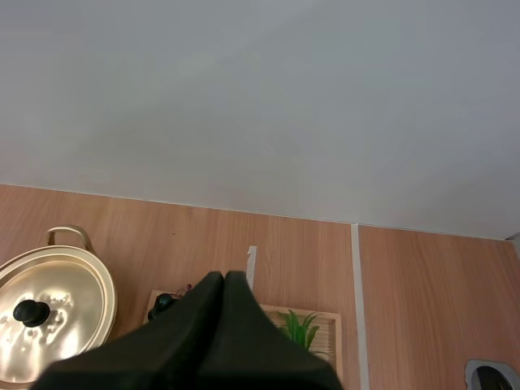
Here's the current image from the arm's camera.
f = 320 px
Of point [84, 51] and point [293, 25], point [84, 51] is lower.
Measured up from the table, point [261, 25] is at three hundred twenty-seven millimetres.
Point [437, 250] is zero millimetres above the table.
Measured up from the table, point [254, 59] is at two hundred ninety-four millimetres.
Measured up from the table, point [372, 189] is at one hundred four millimetres.
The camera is four hundred sixty-nine millimetres above the table.
